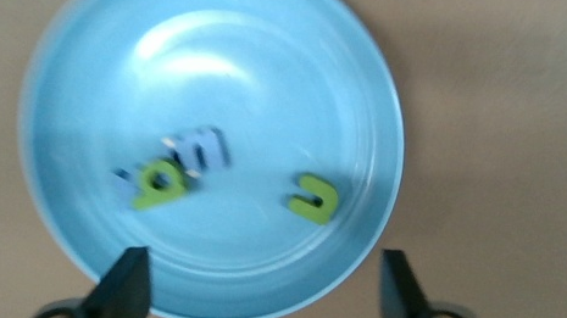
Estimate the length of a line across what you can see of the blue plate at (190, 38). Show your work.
Actual size ≈ 20.2 cm
Edge pixels: (41, 39), (383, 226)
Apparent size = √((383 - 41)² + (226 - 39)²) = 390 px
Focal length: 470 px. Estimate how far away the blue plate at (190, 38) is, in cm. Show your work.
Depth = focal length · actual size / apparent size = 470 · 20.2 / 390 = 24.3 cm
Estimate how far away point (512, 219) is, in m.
0.268
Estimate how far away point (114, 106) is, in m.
0.263
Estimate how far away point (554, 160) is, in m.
0.262
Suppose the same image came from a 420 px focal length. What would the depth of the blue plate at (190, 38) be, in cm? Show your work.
Depth = focal length · actual size / apparent size = 420 · 20.2 / 390 = 21.8 cm
